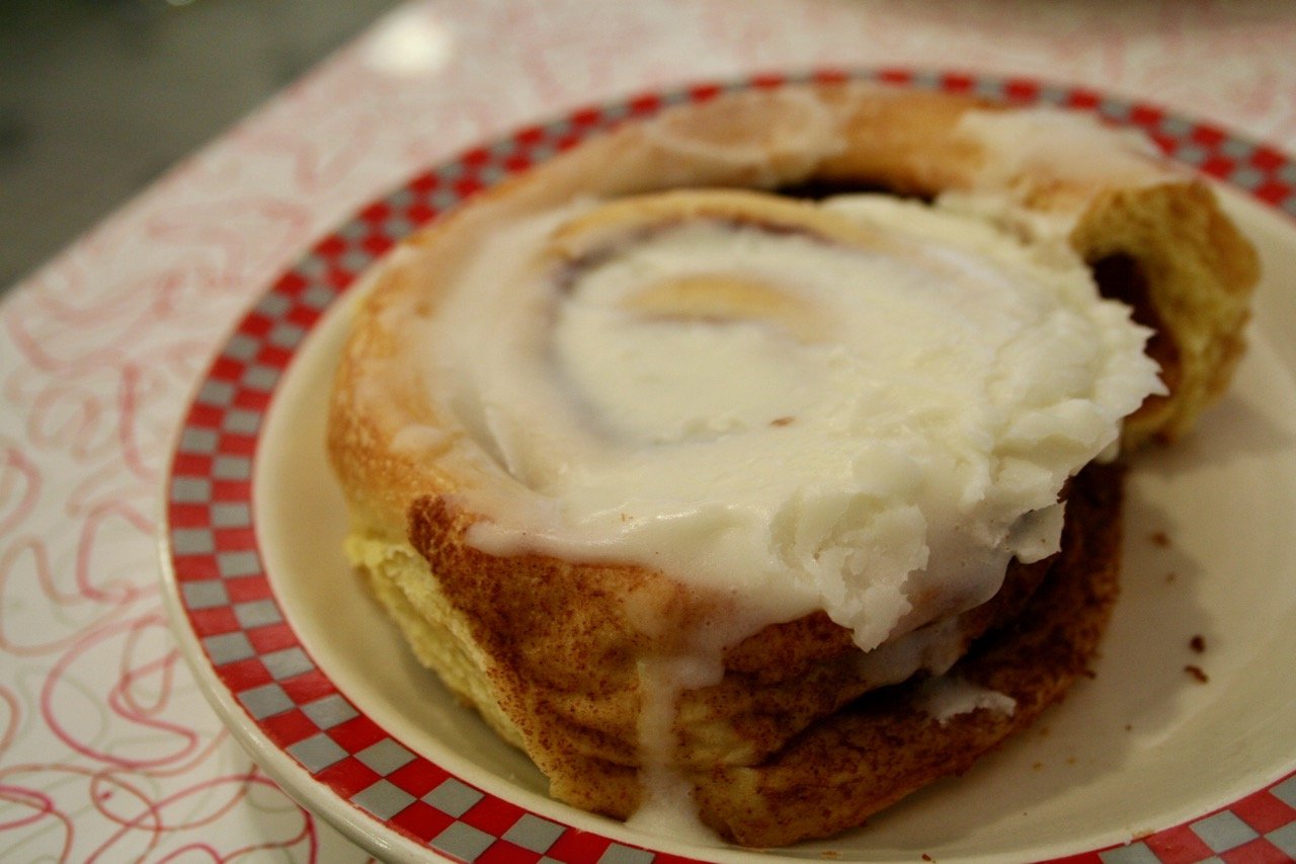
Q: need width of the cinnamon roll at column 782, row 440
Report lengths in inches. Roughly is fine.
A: 5 in.
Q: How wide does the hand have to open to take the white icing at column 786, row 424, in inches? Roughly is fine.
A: 4 in.
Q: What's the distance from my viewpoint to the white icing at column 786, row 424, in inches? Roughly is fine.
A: 9 in.
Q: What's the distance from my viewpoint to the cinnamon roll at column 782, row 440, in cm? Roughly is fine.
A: 23 cm.
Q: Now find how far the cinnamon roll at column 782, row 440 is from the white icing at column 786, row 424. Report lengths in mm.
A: 4 mm.
